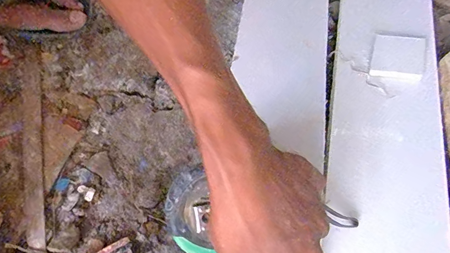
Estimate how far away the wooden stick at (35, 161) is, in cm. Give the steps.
Opposite edges: (29, 49), (35, 248)
True span ≈ 22.1 cm
Span in the image = √((35 − 29)² + (248 − 49)²) = 199 px
Focal length ≈ 370 px
Depth = focal length × true span / span in the image = 370 × 22.1 / 199 = 41.1 cm
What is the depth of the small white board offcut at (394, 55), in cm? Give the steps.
Opposite edges: (371, 54), (425, 61)
True span ≈ 5.8 cm
Span in the image = √((425 − 371)² + (61 − 54)²) = 54 px
Depth = focal length × true span / span in the image = 370 × 5.8 / 54 = 39.7 cm
